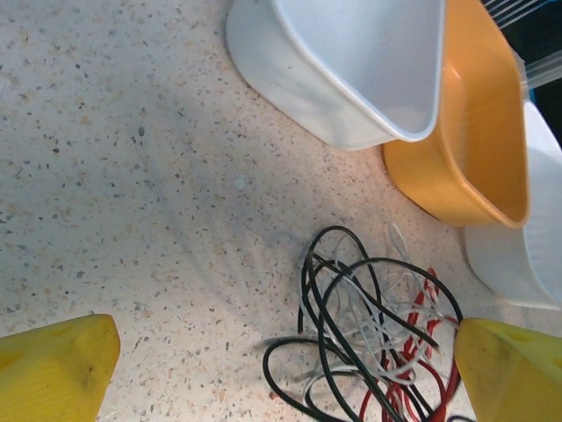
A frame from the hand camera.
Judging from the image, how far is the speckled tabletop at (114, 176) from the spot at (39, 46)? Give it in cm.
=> About 6.8 cm.
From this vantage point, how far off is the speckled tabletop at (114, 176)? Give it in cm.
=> 16.8 cm, roughly.
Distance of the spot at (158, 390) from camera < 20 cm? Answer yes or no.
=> yes
